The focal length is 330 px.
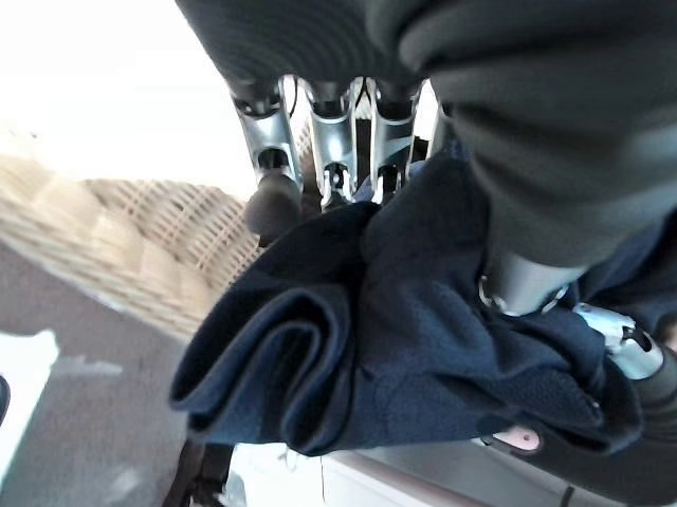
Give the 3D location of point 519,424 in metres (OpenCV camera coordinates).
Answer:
(0.057, 0.050, 0.108)

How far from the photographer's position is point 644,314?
0.135m

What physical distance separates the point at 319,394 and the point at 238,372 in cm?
2.4

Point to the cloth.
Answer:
(402, 348)

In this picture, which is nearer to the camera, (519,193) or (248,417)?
(519,193)

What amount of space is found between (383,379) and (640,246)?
0.112 m

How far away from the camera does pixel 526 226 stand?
7.3 centimetres

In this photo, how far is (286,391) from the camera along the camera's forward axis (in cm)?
9.5

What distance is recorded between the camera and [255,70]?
3.57 inches

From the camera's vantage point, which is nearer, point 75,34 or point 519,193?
point 519,193

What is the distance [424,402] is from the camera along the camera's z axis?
100 millimetres

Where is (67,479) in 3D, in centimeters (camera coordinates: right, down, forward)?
(-36.7, 27.2, 43.2)

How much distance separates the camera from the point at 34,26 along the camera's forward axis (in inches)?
8.91

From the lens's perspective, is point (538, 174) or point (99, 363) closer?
point (538, 174)

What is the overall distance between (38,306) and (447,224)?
0.551 m

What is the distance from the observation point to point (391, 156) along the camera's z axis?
15.6 centimetres

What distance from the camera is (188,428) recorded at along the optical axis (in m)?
0.091

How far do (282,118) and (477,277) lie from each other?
91 millimetres
